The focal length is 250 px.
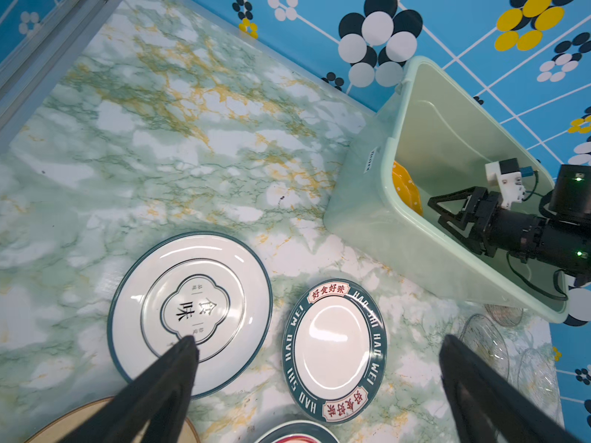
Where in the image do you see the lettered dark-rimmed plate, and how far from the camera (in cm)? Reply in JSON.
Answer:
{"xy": [334, 351], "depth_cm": 39.5}

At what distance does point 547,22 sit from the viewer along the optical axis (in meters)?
0.35

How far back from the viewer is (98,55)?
36.5 cm

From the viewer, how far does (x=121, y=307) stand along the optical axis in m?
0.31

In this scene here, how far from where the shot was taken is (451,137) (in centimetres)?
42.4

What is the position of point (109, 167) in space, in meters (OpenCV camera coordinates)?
(-0.240, -0.067, 0.339)

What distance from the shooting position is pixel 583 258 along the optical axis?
0.851 feet

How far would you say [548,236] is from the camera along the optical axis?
0.948 ft

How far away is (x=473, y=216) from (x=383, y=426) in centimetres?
33.8

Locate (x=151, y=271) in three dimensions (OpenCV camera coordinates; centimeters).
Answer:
(-17.8, 5.8, 32.8)

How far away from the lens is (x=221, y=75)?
0.43 metres

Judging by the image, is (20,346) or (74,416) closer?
(74,416)

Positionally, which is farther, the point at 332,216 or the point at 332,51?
the point at 332,51

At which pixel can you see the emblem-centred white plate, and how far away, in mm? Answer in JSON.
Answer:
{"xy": [190, 306], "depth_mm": 336}

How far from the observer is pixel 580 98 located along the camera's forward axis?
17.42 inches

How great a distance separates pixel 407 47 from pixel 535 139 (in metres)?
0.41

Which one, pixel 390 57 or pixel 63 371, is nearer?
pixel 63 371

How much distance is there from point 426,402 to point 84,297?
21.07 inches

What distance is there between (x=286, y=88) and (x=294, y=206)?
227 millimetres
